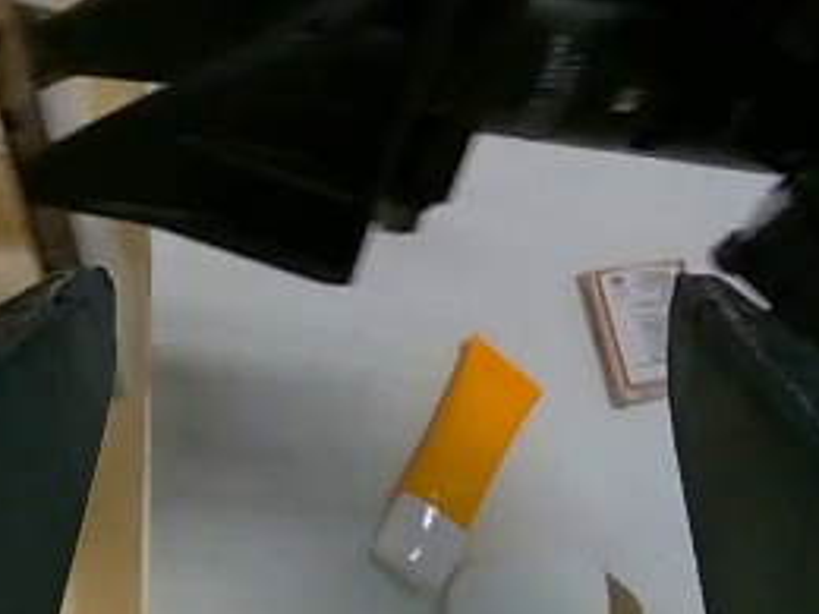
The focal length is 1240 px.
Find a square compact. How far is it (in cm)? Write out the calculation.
Pixel: (634, 322)
Edge pixels: (628, 265), (649, 402)
Size in pixels = √((649 − 628)² + (402 − 265)²) = 139 px
True size ≈ 7.2 cm
Distance = focal length × true size ÷ size in pixels = 1240 × 7.2 ÷ 139 = 64.2 cm
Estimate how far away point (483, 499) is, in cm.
56.7
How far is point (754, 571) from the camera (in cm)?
10.8
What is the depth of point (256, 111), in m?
0.282
